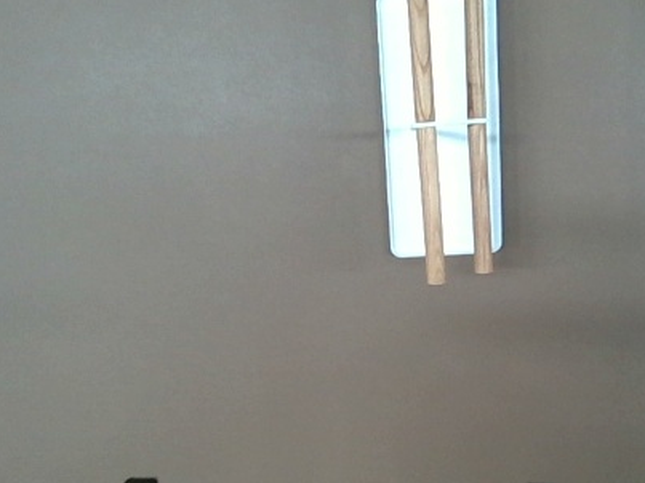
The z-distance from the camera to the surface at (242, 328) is 640 mm.
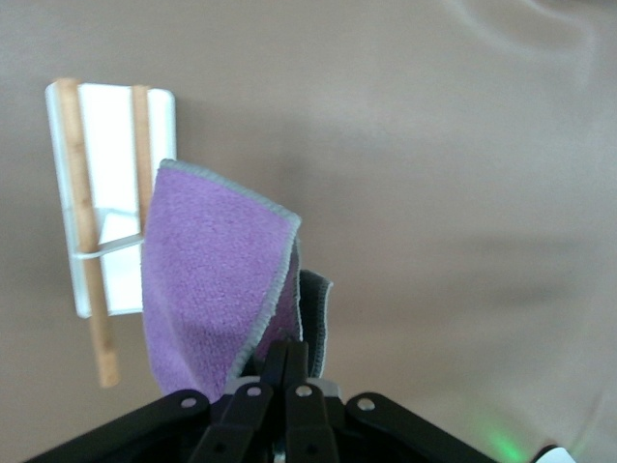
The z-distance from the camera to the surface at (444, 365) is 672 mm.
